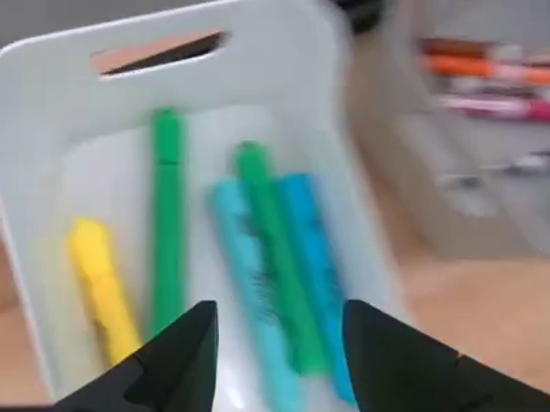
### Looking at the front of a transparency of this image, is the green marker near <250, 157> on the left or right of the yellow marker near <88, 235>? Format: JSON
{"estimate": "right"}

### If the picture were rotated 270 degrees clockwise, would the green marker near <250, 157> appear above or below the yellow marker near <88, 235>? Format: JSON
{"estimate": "above"}

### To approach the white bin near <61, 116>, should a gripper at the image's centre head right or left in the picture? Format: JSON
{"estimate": "left"}

